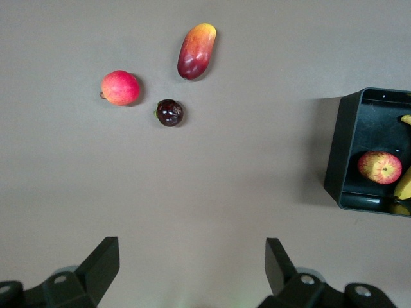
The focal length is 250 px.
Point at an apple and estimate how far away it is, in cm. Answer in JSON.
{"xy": [379, 167], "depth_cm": 51.6}
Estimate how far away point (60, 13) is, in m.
0.564
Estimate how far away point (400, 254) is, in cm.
61.7
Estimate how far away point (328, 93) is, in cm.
56.1
